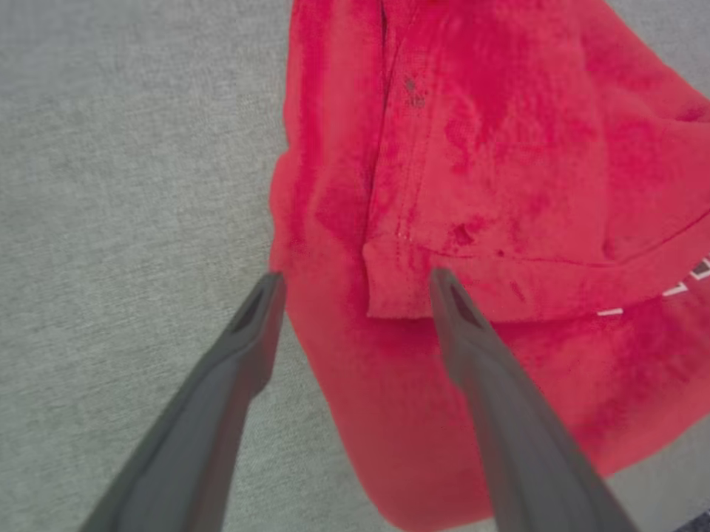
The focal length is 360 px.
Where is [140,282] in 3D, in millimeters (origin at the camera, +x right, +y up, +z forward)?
(-83, -6, 143)

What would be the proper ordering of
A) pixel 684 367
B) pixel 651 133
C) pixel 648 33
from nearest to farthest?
pixel 684 367 → pixel 651 133 → pixel 648 33

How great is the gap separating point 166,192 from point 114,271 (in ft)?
0.120

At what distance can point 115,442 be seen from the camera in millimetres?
139

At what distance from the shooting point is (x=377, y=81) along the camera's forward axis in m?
0.145

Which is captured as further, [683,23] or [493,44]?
[683,23]

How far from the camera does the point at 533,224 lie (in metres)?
0.134

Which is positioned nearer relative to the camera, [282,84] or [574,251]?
[574,251]

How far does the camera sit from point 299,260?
135 mm

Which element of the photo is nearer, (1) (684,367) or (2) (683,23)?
(1) (684,367)

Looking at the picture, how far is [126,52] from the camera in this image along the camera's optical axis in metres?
0.153

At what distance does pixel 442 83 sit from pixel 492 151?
0.036 meters

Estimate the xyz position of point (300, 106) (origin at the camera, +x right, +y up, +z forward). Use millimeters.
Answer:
(-22, 66, 146)

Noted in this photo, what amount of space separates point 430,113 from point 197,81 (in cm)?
10.0

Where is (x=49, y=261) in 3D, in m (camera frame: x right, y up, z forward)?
(-0.118, 0.002, 0.141)

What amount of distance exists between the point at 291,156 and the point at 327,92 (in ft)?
0.098

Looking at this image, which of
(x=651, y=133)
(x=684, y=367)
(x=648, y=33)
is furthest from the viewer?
(x=648, y=33)

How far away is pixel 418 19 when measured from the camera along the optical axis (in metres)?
0.147

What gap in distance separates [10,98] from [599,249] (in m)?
0.247

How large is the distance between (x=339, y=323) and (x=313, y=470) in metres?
0.065

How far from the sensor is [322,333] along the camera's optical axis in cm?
13.0

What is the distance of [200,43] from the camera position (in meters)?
0.156

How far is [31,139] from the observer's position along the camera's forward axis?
146 mm
